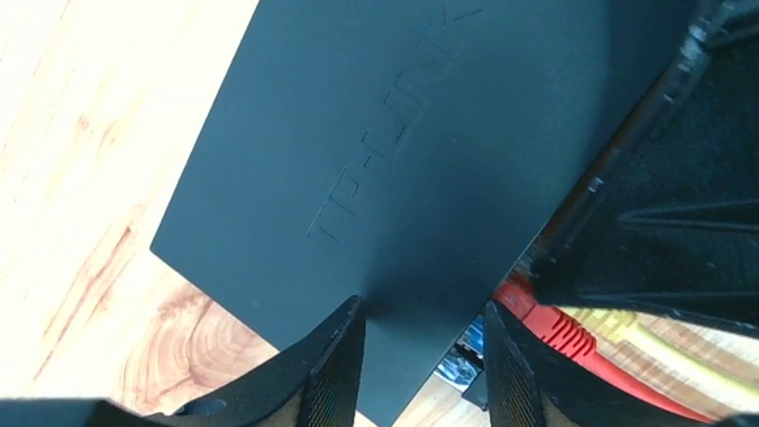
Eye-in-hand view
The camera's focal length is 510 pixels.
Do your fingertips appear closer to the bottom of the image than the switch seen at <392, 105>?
yes
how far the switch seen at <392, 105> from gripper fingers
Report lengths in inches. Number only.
2.3
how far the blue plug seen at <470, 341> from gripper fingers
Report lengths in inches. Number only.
0.8
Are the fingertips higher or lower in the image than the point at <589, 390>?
higher
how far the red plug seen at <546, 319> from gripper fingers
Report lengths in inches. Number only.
1.4
